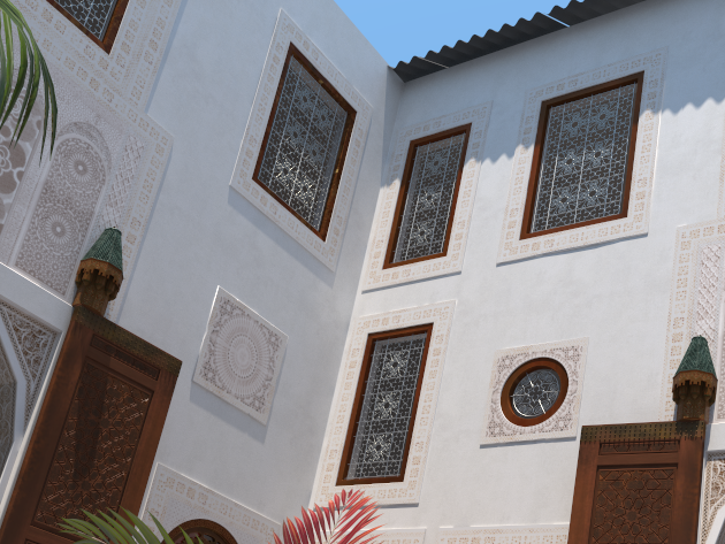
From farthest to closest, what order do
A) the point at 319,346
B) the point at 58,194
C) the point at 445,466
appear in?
the point at 319,346, the point at 445,466, the point at 58,194

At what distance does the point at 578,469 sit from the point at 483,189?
2.10 meters

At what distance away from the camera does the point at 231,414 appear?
5.26m

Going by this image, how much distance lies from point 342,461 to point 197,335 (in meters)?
1.11

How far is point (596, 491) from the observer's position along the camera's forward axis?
4400 millimetres

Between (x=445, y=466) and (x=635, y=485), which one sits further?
(x=445, y=466)

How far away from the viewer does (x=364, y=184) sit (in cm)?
654

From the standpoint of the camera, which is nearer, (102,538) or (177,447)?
(102,538)

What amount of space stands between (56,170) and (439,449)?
2.27 meters

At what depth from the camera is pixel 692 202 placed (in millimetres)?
5083

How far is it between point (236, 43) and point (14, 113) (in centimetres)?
157

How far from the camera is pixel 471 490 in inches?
195

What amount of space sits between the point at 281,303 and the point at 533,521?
6.36 ft

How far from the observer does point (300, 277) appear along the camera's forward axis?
590 cm

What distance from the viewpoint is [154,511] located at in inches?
187

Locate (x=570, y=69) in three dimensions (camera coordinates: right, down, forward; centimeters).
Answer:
(123, -117, 616)

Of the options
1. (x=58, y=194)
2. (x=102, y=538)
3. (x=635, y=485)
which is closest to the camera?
(x=102, y=538)

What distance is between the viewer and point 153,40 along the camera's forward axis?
17.5 feet

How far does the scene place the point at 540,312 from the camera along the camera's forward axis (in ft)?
17.4

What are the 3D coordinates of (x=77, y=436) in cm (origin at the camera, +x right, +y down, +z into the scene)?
(-123, 71, 440)

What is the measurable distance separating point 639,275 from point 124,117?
261cm

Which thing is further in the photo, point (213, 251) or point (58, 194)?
point (213, 251)

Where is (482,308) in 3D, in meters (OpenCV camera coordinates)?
(0.66, 0.20, 5.57)
